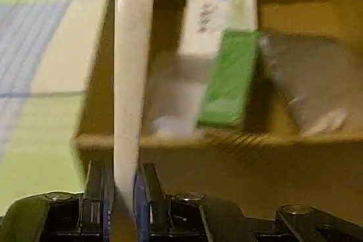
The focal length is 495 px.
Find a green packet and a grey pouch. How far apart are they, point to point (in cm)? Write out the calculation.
Green packet: pixel (229, 78), depth ≈ 35.5 cm
Grey pouch: pixel (331, 85), depth ≈ 32.5 cm
Gap in the image plane ≈ 6.8 cm
Depth gap = 35.5 - 32.5 = 3.0 cm
Straight-line distance = sqrt(gap in the image plane^2 + depth gap^2) = sqrt(6.8^2 + 3.0^2) = 7.4 cm
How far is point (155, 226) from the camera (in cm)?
9.7
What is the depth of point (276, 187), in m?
0.230
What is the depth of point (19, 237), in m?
0.079
